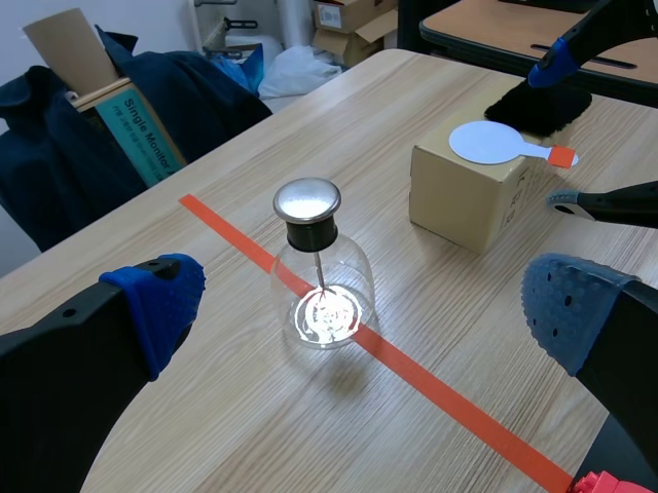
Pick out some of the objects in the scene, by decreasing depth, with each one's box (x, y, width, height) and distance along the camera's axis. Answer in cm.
1. white plastic bag: [258, 46, 83, 53]; 217.5 cm
2. brown cardboard box: [313, 10, 85, 57]; 214.9 cm
3. beige cardboard box: [24, 8, 162, 179]; 57.8 cm
4. dark blue cloth: [0, 30, 270, 221]; 55.4 cm
5. black brush: [484, 80, 108, 58]; 40.1 cm
6. beige cardboard box: [409, 77, 141, 177]; 39.5 cm
7. red tape strip: [547, 146, 29, 22]; 36.0 cm
8. clear glass jar: [270, 179, 105, 170]; 33.0 cm
9. red tape strip: [180, 195, 393, 298]; 29.5 cm

